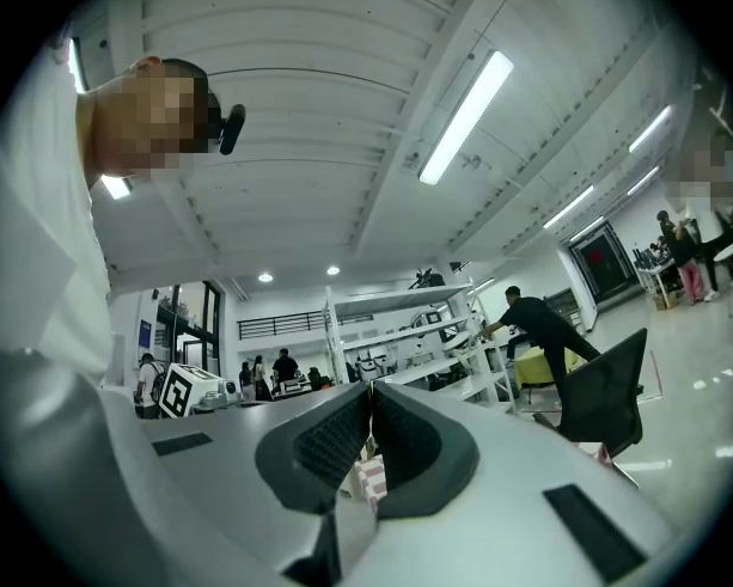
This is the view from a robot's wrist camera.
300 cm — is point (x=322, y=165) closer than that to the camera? Yes.
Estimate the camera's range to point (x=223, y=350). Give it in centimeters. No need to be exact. About 525 cm.
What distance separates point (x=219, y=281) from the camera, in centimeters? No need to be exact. About 540 cm.
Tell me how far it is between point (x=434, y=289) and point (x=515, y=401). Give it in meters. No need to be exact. About 2.21 m.
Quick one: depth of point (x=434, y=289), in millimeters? About 2059 mm.
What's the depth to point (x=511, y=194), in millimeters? About 1973 mm.
